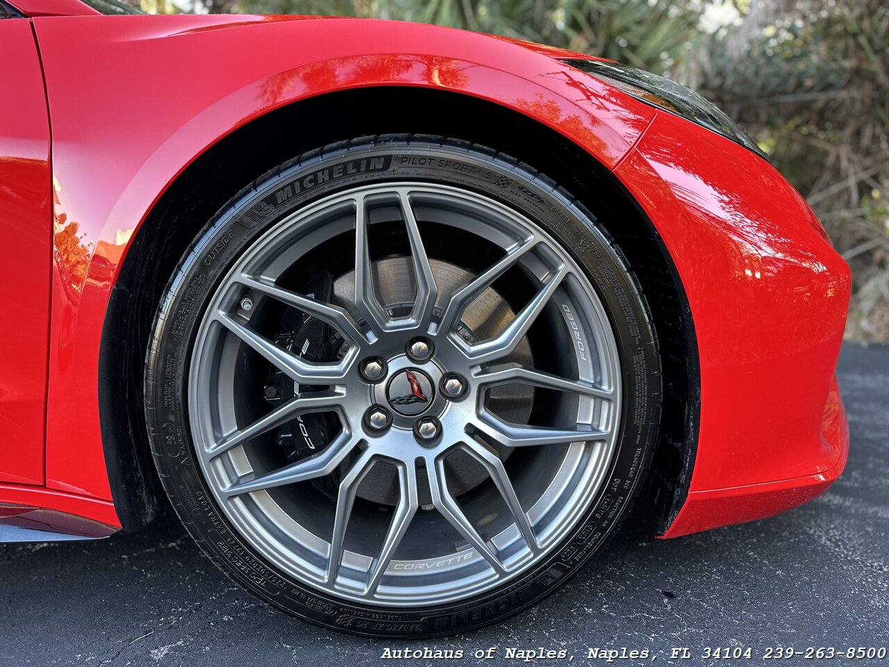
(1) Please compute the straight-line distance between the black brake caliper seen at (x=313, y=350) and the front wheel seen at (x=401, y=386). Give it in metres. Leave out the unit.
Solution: 0.152
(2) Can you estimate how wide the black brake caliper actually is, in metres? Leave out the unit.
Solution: 0.100
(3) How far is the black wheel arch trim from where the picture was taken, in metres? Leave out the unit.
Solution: 1.079
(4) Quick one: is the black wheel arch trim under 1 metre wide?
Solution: yep
